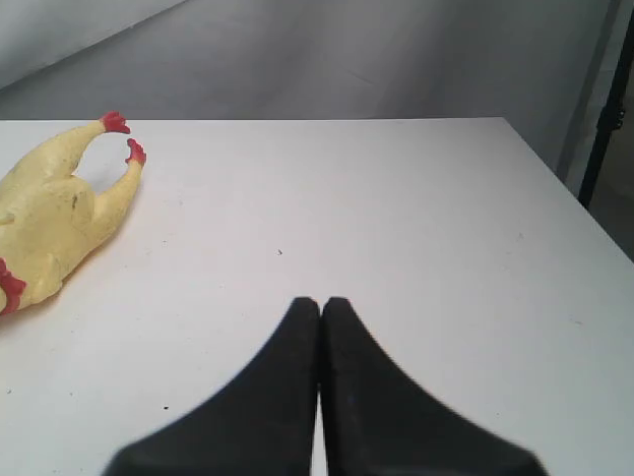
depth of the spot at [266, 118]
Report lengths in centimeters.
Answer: Approximately 87.0 cm.
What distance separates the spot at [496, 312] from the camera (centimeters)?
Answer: 36.6 cm, roughly.
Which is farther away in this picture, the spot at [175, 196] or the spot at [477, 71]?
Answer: My answer is the spot at [477, 71].
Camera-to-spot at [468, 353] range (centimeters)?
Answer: Looks like 33.6 cm.
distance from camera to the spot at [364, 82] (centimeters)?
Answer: Roughly 82.6 cm from the viewpoint.
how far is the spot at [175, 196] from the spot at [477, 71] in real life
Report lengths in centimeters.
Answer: The distance is about 56.0 cm.
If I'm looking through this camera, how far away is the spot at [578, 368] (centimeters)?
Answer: Maybe 32.8 cm.
